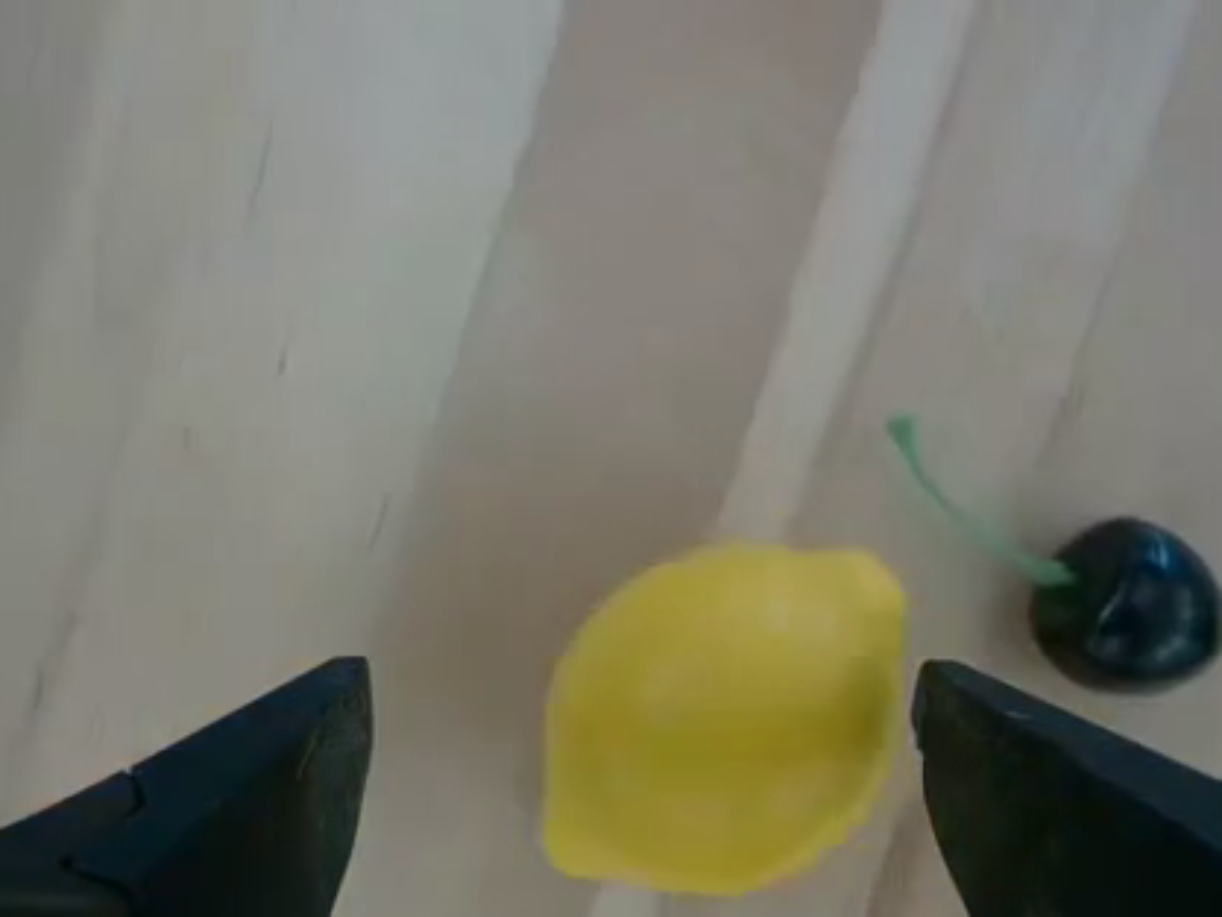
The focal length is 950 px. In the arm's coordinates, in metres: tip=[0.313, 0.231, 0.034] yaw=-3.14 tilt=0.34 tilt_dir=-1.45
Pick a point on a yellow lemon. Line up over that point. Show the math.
Yellow lemon: at (725, 719)
Where the gripper would land: (645, 688)
Offset right in the image ≈ 0.010 m
Offset up in the image ≈ -0.003 m
Image right, in the arm's axes = (cos(yaw), sin(yaw)) = (cos(-3.14), sin(-3.14)) = (-1.000, -0.002)
Image up, in the arm's axes = (-sin(yaw), cos(yaw)) = (0.002, -1.000)
Move = offset right · image right + offset up · image up = 0.010 · (-1.000, -0.002) + (-0.003) · (0.002, -1.000) = (-0.010, 0.003) m
Target = tip + move = (0.313, 0.231) + (-0.010, 0.003) = (0.303, 0.234) m
Distance to move = √((-0.010)² + 0.003²) = 0.010 m
Lined up before the move (within 0.02 m)? 0.010 < 0.02, so yes
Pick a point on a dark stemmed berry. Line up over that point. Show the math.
Dark stemmed berry: at (1132, 596)
Where the gripper would land: (645, 688)
Offset right in the image ≈ 0.072 m
Offset up in the image ≈ 0.011 m
Image right, in the arm's axes = (cos(yaw), sin(yaw)) = (cos(-3.14), sin(-3.14)) = (-1.000, -0.002)
Image up, in the arm's axes = (-sin(yaw), cos(yaw)) = (0.002, -1.000)
Move = offset right · image right + offset up · image up = 0.072 · (-1.000, -0.002) + 0.011 · (0.002, -1.000) = (-0.072, -0.011) m
Target = tip + move = (0.313, 0.231) + (-0.072, -0.011) = (0.241, 0.220) m
Distance to move = √((-0.072)² + (-0.011)²) = 0.073 m
Lined up before the move (within 0.02 m)? 0.073 ≥ 0.02, so no
